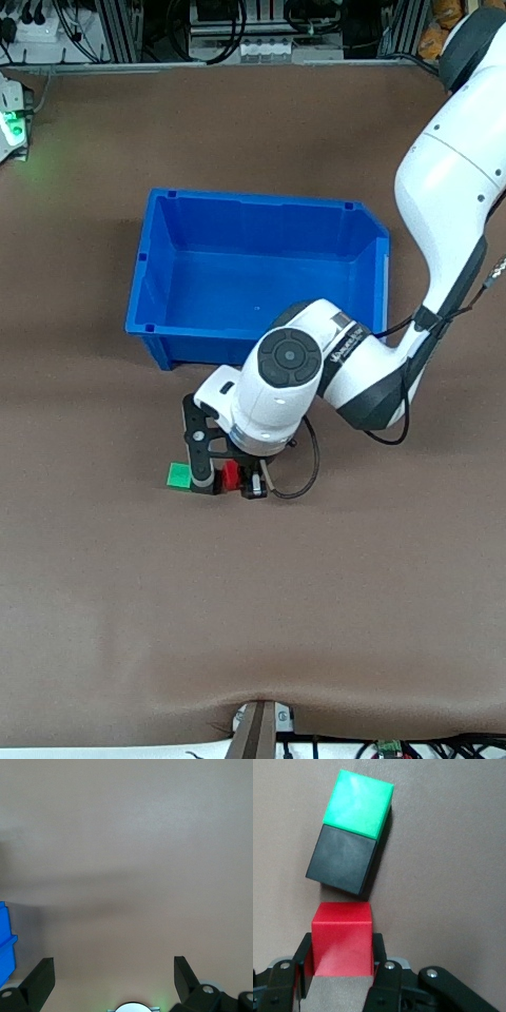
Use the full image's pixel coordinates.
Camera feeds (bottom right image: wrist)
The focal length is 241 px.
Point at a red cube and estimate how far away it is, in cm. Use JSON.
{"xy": [342, 934], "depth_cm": 13.5}
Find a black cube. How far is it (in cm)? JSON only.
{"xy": [343, 863], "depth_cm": 15.3}
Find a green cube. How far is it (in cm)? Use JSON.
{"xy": [358, 802], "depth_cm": 15.3}
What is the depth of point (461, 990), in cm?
9.7
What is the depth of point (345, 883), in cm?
15.1
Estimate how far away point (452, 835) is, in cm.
17.6
